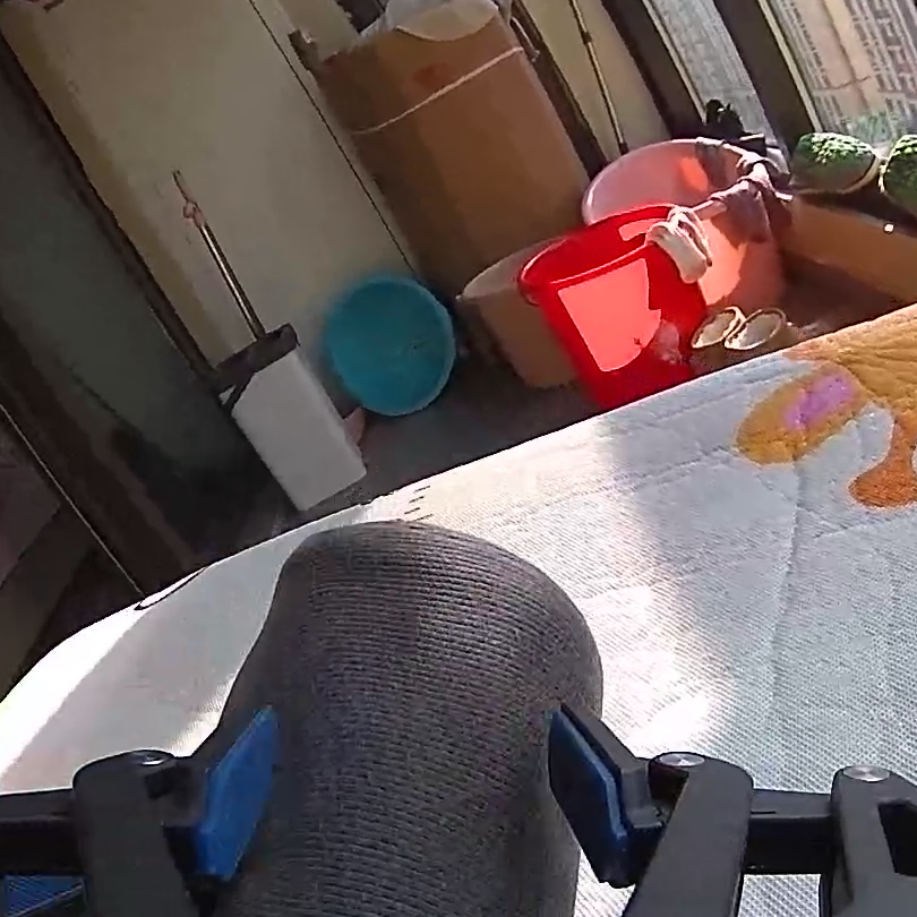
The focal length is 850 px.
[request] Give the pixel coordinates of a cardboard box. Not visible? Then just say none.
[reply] column 445, row 125
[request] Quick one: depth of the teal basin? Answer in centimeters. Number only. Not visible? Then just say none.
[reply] 213
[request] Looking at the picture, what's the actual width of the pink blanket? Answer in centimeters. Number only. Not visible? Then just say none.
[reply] none
